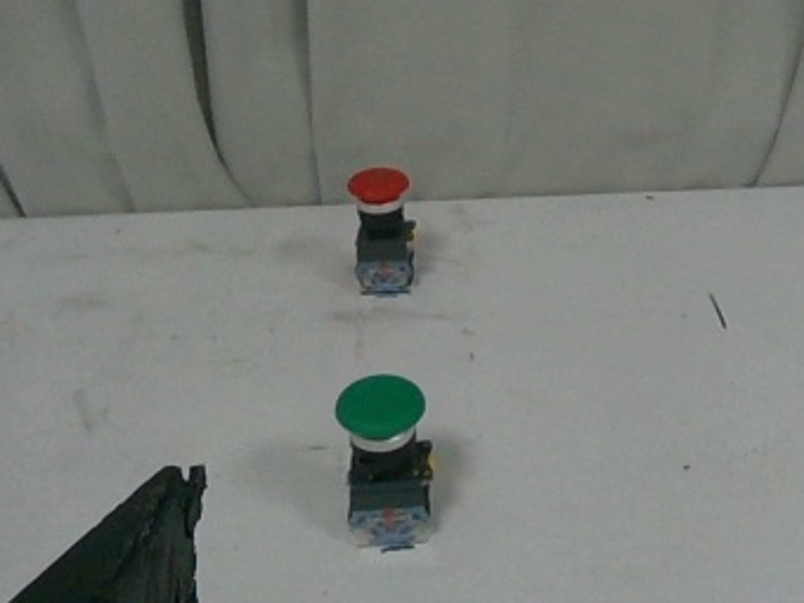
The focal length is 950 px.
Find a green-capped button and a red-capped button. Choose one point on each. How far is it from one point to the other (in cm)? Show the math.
Green-capped button: pixel (379, 407), depth ≈ 40.6 cm
Red-capped button: pixel (374, 187), depth ≈ 58.1 cm
Offset in the image plane ≈ 11.0 cm
Depth offset = 58.1 - 40.6 = 17.5 cm
Straight-line distance = √(offset in the image plane² + depth offset²) = √(11.0² + 17.5²) = 20.7 cm
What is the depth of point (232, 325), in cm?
59.1
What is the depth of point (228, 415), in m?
0.52
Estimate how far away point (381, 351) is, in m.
0.56
